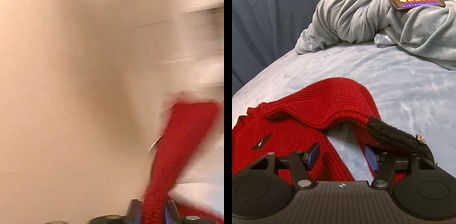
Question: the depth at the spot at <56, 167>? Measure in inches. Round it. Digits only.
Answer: 27

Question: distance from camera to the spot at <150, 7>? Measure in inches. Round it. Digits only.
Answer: 28

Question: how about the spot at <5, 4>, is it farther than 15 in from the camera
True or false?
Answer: True

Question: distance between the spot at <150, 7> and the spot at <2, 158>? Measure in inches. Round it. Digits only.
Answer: 22

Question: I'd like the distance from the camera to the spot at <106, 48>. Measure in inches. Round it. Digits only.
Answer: 30

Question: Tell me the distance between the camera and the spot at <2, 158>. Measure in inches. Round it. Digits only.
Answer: 23

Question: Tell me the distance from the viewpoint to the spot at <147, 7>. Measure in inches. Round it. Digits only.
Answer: 28

